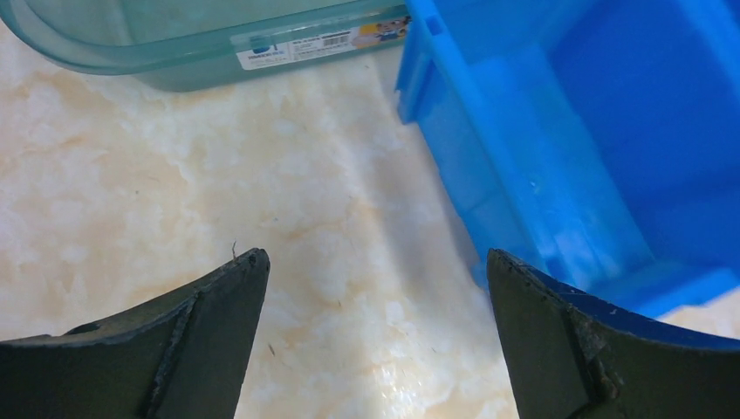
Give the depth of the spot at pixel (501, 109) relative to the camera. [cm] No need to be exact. 31 cm or so.
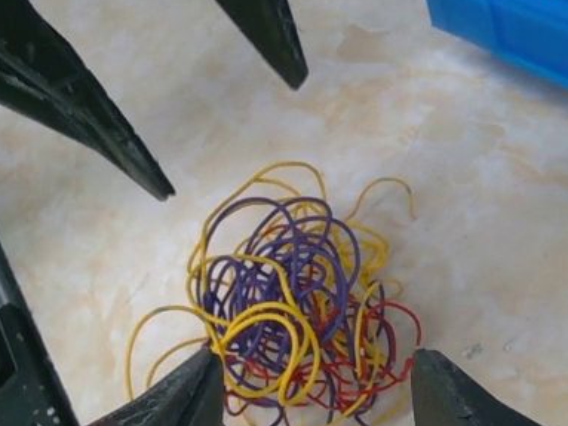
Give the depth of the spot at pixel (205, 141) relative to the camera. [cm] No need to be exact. 39 cm or so.
